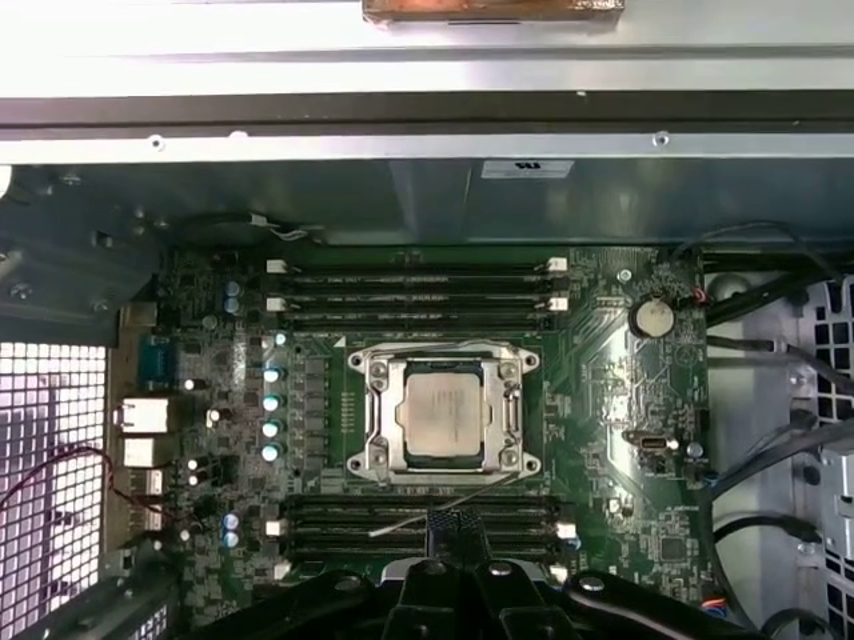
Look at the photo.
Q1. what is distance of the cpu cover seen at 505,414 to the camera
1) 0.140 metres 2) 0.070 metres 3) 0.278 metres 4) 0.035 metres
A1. 3) 0.278 metres

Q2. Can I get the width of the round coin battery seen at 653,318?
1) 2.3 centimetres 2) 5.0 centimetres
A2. 1) 2.3 centimetres

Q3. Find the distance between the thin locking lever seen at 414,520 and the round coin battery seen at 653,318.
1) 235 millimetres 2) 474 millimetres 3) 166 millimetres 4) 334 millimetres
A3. 3) 166 millimetres

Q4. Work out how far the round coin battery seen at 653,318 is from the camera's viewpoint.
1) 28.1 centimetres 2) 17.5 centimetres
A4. 1) 28.1 centimetres

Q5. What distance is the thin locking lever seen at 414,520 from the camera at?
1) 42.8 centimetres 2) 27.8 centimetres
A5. 2) 27.8 centimetres

